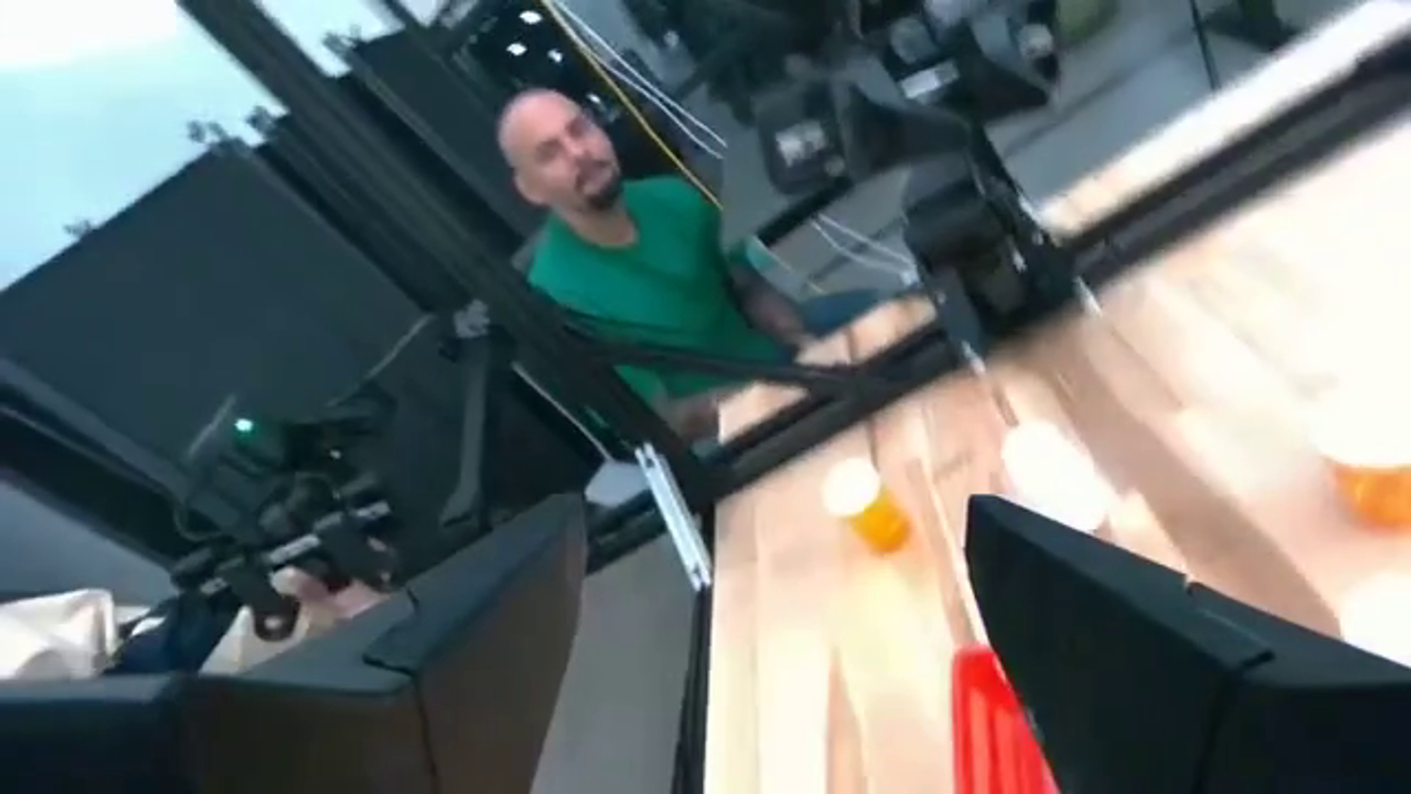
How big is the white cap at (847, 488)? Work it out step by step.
True size ≈ 4.6 cm
Edges: (823, 488), (880, 488)
Size in pixels = 880 - 823 = 57 px
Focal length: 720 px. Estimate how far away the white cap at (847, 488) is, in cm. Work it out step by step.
Depth = focal length · true size / size in pixels = 720 · 4.6 / 57 = 58.1 cm
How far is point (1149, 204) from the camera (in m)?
0.635
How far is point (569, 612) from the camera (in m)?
0.097
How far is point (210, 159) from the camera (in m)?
2.116
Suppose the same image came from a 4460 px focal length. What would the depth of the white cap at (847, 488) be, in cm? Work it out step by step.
Depth = focal length · true size / size in pixels = 4460 · 4.6 / 57 = 359.9 cm
